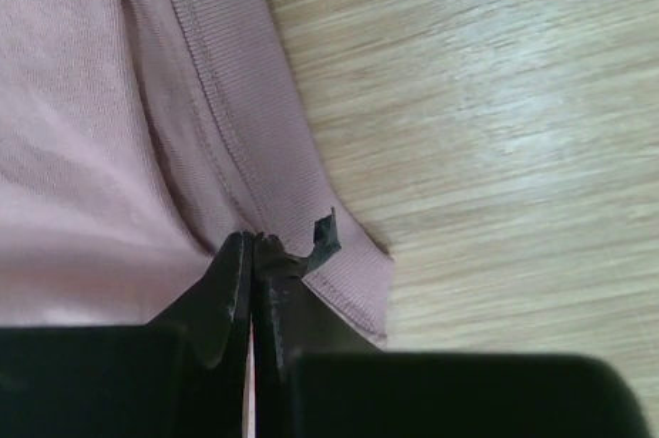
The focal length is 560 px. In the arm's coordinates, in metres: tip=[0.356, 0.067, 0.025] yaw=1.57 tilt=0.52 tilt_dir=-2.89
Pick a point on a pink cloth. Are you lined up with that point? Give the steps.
Pink cloth: pixel (54, 105)
Going straight down, the gripper lands at: (258, 235)
Gap right in the picture ~ -0.054 m
Gap up in the picture ~ 0.036 m
Picture right, in the arm's axes = (cos(yaw), sin(yaw)) = (cos(1.57), sin(1.57)) = (0.001, 1.000)
Picture up, in the arm's axes = (-sin(yaw), cos(yaw)) = (-1.000, 0.001)
Move = gap right * picture right + gap up * picture up = -0.054 * (0.001, 1.000) + 0.036 * (-1.000, 0.001) = (-0.036, -0.054) m
Goal = tip + move = (0.356, 0.067) + (-0.036, -0.054) = (0.320, 0.013) m
Distance to move = sqrt((-0.036)**2 + (-0.054)**2) = 0.065 m
Lined up (within 0.02 m)? 0.065 >= 0.02, so no
